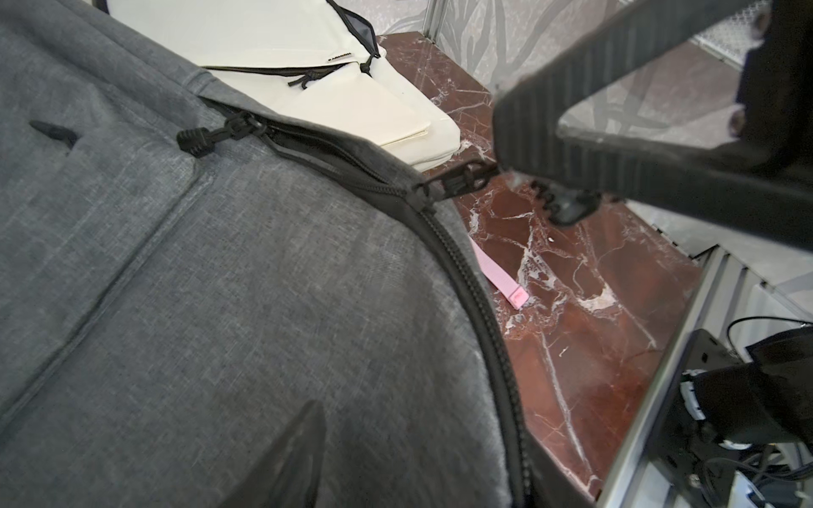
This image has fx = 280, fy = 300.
Seen from the wrist camera, if a straight sideways move brings the gripper against the black toothed zipper at (275, 131), which side of the black toothed zipper at (275, 131), left or right, stays untouched? Left
Which way should the camera pan to push the zipper slider at (196, 140) out of the frame as quickly as possible: right or left? Right
